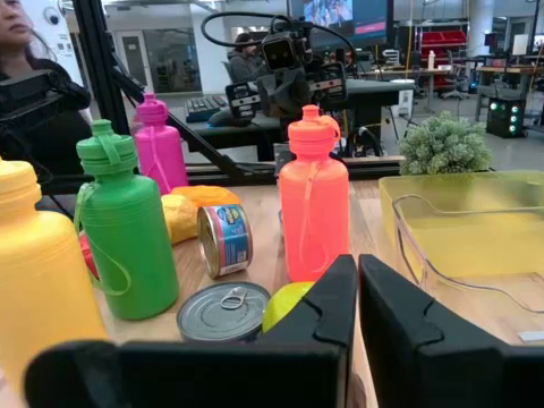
<question>How far does the yellow bin seen at (498, 222) lie from the point of view of this shot?</question>
<answer>0.397 m, roughly.</answer>
<question>How far is the matte orange bottle seen at (22, 266) beyond where the jaws currently end, along the gripper axis?</question>
<answer>Around 0.123 m to go.</answer>
<question>Where is the tin can seen at (223, 226) left-right relative to the gripper fingers, and how far?</question>
<answer>Just about 0.119 m left.</answer>
<question>How far forward must the end effector still travel before its fingertips come level with the tin can seen at (223, 226)?</question>
<answer>0.281 m from the fingertips.</answer>
<question>If I wanted my jaws lined up with the matte orange bottle seen at (22, 266), how far would I slide sideways?</question>
<answer>0.215 m left to line up with the matte orange bottle seen at (22, 266).</answer>
<question>Left/right offset of the yellow bin seen at (498, 222) with respect to the end effector?</question>
<answer>0.180 m right, roughly.</answer>
